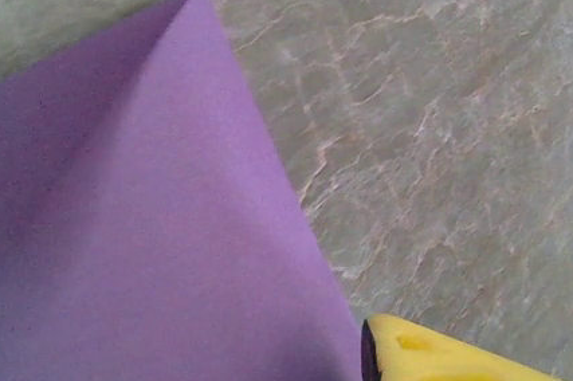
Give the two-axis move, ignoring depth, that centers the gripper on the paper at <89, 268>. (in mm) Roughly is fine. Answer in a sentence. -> 39 mm to the left and 15 mm up should do it.
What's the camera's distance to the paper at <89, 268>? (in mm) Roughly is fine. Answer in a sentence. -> It's 89 mm away.
